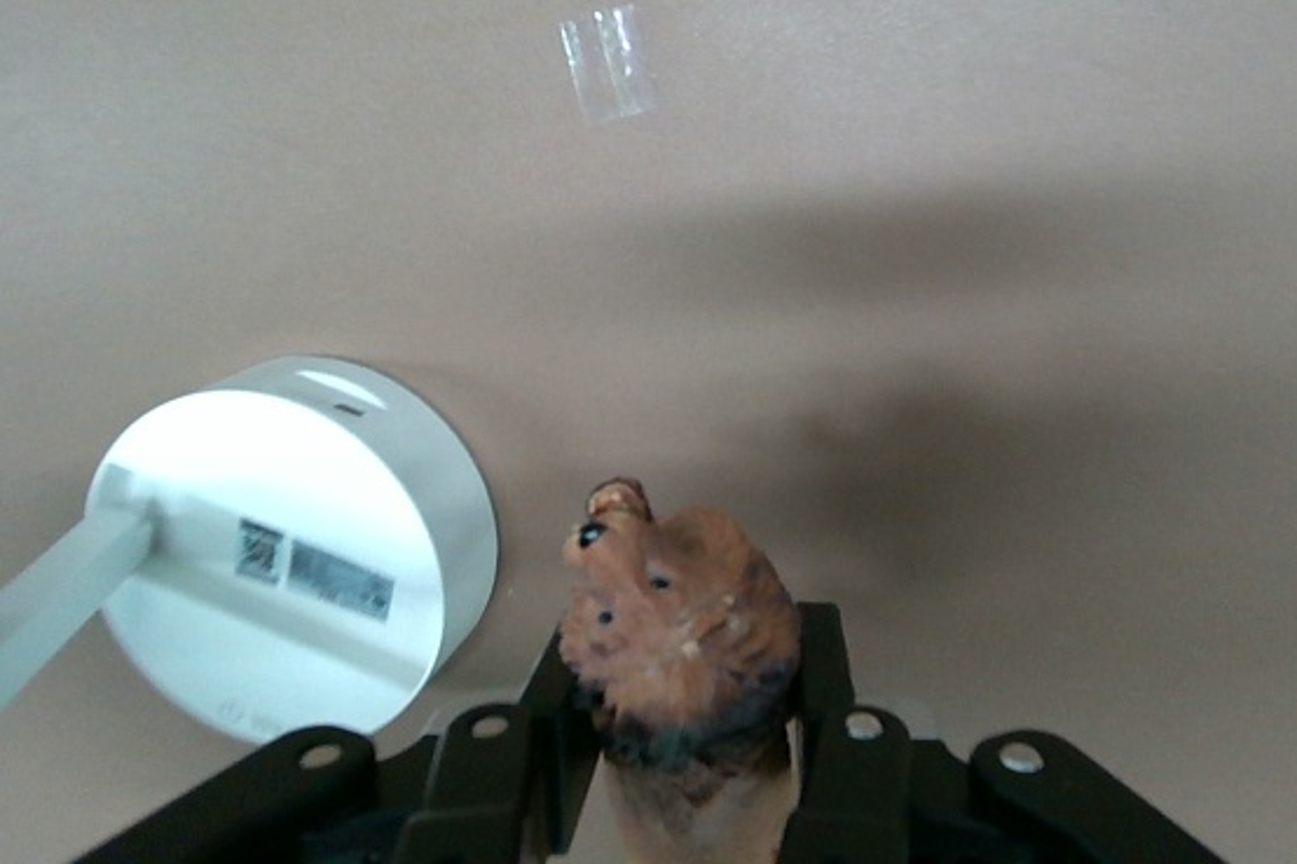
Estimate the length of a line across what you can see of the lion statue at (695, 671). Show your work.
Real size ≈ 3.3 cm
Edges: (570, 668), (795, 675)
Apparent size = √((795 - 570)² + (675 - 668)²) = 225 px
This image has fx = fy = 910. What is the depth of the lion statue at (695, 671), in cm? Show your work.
Distance = focal length × real size / apparent size = 910 × 3.3 / 225 = 13.3 cm
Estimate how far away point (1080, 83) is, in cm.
23.7
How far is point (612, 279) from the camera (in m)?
0.27
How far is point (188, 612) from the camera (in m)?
0.28
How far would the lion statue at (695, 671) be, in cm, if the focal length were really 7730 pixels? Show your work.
Distance = focal length × real size / apparent size = 7730 × 3.3 / 225 = 113.4 cm
